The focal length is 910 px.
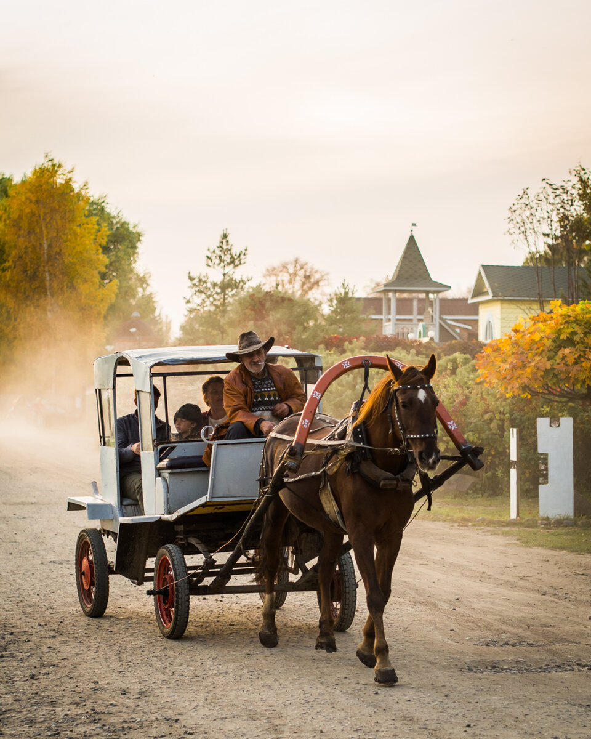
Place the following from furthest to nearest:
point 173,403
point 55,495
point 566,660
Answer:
1. point 173,403
2. point 55,495
3. point 566,660

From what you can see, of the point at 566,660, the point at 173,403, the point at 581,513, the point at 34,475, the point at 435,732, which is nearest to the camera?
the point at 435,732

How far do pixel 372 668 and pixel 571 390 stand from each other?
885 centimetres

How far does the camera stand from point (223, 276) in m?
51.9

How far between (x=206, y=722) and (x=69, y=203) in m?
45.0

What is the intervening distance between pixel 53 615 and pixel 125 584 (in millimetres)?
1715

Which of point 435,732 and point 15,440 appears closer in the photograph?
point 435,732

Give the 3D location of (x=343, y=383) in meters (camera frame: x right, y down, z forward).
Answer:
(1.11, 0.32, 21.03)

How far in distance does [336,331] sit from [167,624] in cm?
2444

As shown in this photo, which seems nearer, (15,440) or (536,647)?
(536,647)

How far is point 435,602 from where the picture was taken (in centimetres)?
816

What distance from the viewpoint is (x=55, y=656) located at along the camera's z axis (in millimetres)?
6633

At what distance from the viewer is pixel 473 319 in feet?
235

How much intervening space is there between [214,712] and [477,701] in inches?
61.0

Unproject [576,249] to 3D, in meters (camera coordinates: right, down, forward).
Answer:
(7.11, -3.05, 22.92)

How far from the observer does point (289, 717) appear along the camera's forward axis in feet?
16.9

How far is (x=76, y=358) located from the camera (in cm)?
4934

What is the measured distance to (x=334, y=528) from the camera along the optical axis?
6613 mm

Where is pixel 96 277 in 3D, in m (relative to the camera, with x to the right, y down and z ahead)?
(-10.77, -4.98, 48.97)

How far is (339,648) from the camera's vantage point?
22.3 feet

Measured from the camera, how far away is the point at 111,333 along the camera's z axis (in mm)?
74812

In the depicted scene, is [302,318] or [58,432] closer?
[302,318]

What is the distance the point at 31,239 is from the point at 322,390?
43743 mm
